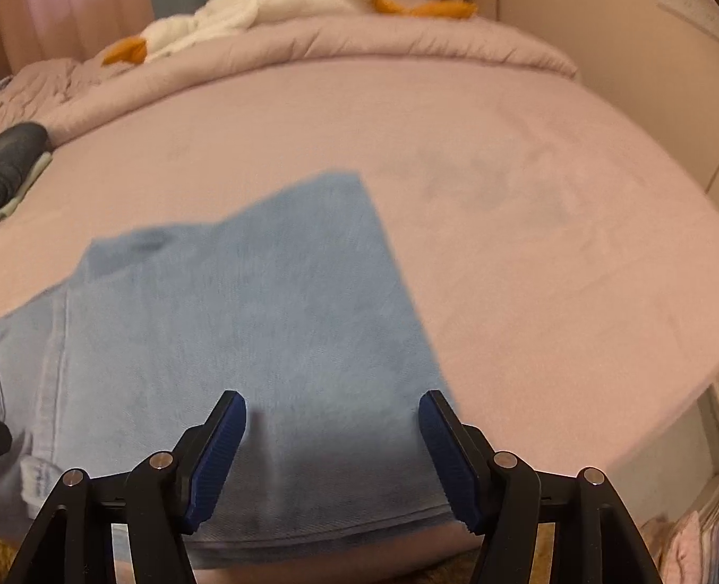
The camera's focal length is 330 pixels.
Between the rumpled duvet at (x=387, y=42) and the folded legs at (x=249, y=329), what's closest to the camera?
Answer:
the folded legs
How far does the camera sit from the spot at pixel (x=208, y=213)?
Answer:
23 centimeters
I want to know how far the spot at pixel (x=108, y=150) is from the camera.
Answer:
34 centimeters
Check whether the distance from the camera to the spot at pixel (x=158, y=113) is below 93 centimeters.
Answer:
yes
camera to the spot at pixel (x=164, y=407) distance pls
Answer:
12 centimeters
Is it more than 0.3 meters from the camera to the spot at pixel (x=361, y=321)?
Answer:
no
